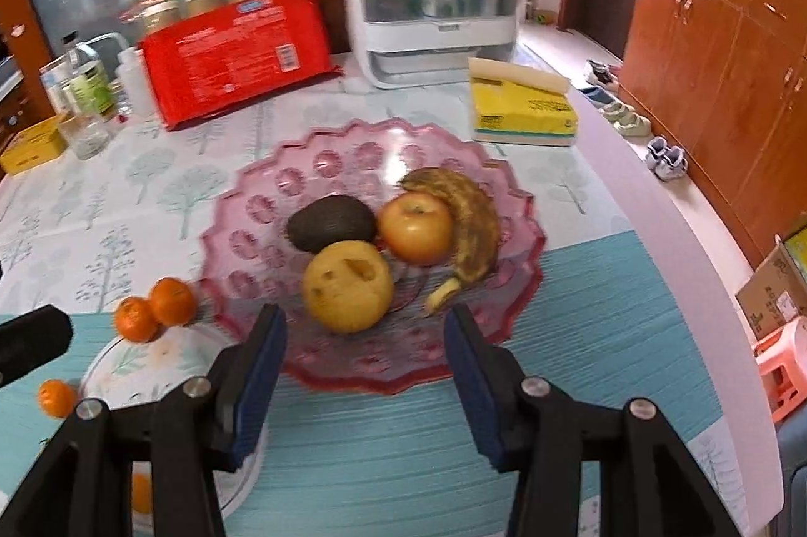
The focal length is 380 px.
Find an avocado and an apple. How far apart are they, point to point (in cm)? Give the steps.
Avocado: at (337, 218), depth ≈ 32.3 cm
Apple: at (417, 221), depth ≈ 30.6 cm
Offset across the image ≈ 6.6 cm
Depth offset = 32.3 - 30.6 = 1.7 cm
Total distance = sqrt(offset across the image^2 + depth offset^2) = sqrt(6.6^2 + 1.7^2) = 6.8 cm
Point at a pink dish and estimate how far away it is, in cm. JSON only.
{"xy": [254, 266], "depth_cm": 31.6}
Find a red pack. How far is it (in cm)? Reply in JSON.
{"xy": [222, 58], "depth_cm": 50.8}
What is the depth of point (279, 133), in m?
0.510
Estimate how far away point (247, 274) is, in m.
0.305
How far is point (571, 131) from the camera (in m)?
0.426
